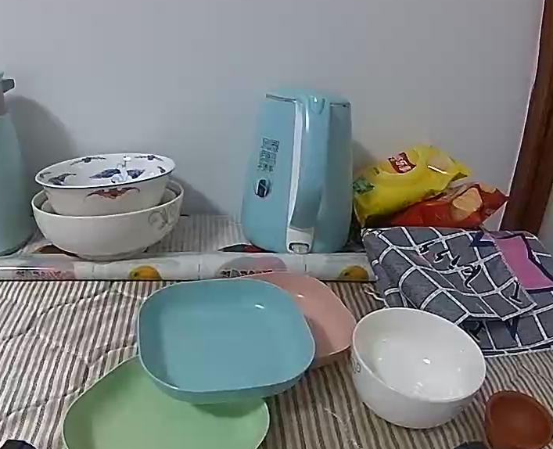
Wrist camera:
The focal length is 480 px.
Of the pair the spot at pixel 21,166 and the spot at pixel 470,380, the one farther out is the spot at pixel 21,166.
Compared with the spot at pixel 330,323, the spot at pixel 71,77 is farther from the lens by 13.0 centimetres.
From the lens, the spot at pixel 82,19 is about 58.3 centimetres away.
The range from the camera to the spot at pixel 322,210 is 58.3 centimetres.
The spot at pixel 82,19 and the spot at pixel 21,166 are 21.9 centimetres apart.
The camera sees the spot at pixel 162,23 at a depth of 60.7 centimetres.
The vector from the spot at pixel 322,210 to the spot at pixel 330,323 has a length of 15.6 centimetres.
